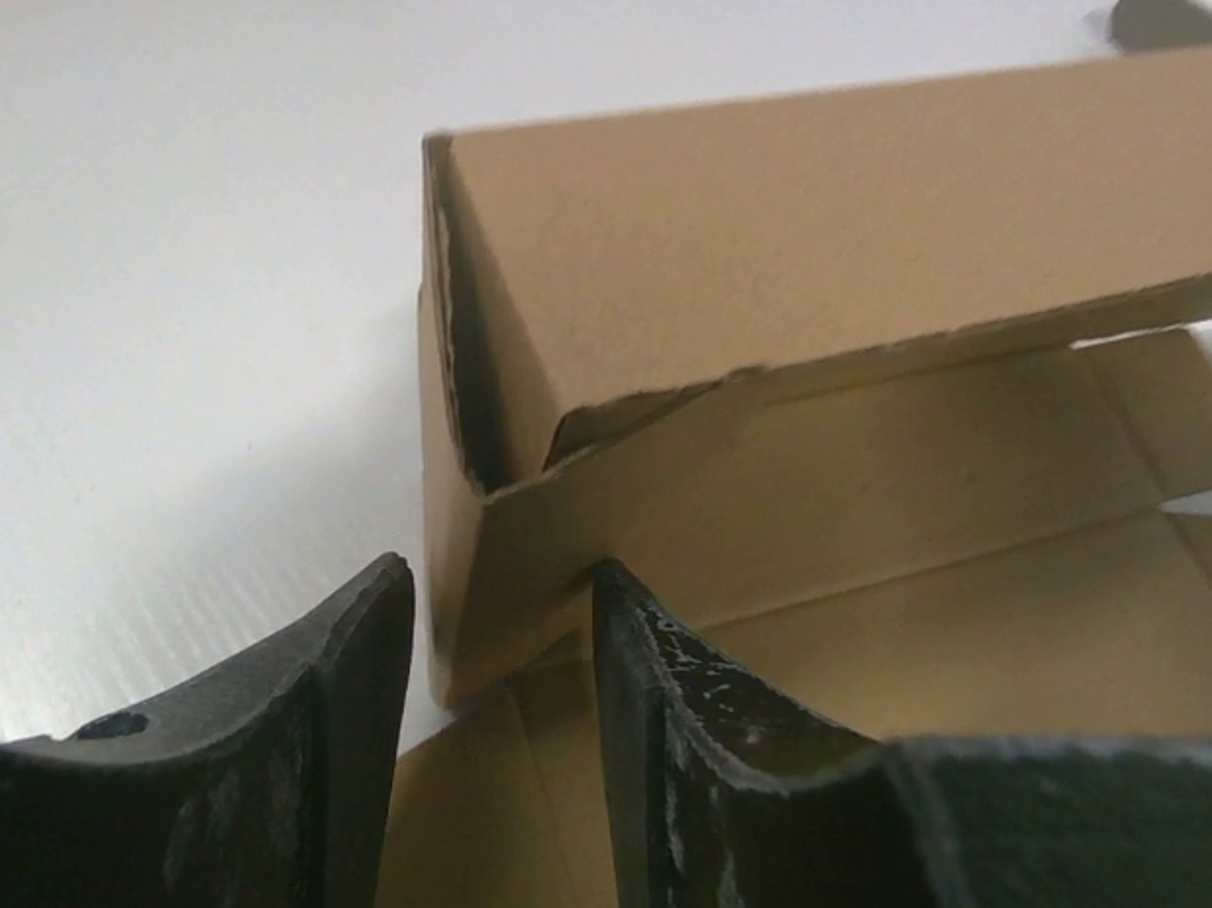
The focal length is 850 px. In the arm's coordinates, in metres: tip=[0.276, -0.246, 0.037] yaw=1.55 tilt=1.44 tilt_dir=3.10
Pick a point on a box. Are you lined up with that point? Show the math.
Box: at (659, 446)
Going straight down, the gripper lands at: (498, 575)
Offset right in the image ≈ 0.015 m
Offset up in the image ≈ -0.005 m (measured parallel to the ground, though from here the point appears above the landing spot)
Image right, in the arm's axes = (cos(yaw), sin(yaw)) = (cos(1.55), sin(1.55)) = (0.021, 1.000)
Image up, in the arm's axes = (-sin(yaw), cos(yaw)) = (-1.000, 0.021)
Move = offset right × image right + offset up × image up = 0.015 × (0.021, 1.000) + (-0.005) × (-1.000, 0.021) = (0.005, 0.015) m
New position = tip + move = (0.276, -0.246) + (0.005, 0.015) = (0.281, -0.231) m
Length of the move = √(0.005² + 0.015²) = 0.016 m
Lined up (within 0.02 m)? 0.016 < 0.02, so yes
